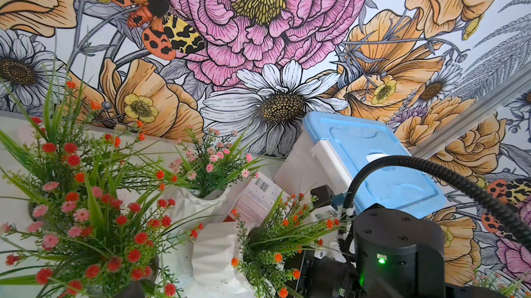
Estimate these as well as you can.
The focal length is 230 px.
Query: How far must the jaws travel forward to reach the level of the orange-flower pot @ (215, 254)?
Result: 0.159 m along the approach axis.
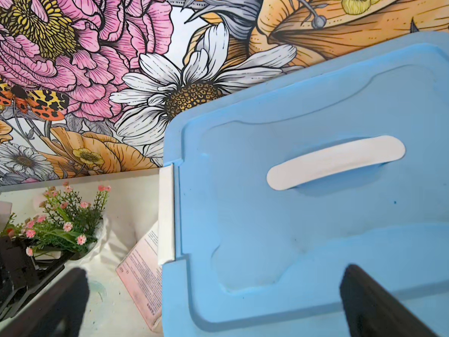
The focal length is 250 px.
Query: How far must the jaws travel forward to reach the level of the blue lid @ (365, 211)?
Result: 0.084 m along the approach axis.
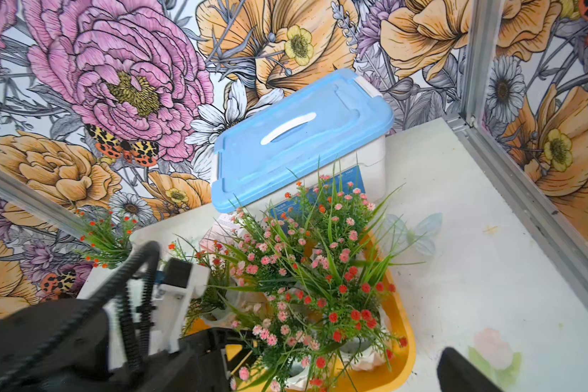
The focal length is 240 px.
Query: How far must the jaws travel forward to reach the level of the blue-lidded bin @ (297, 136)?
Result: 0.351 m along the approach axis.
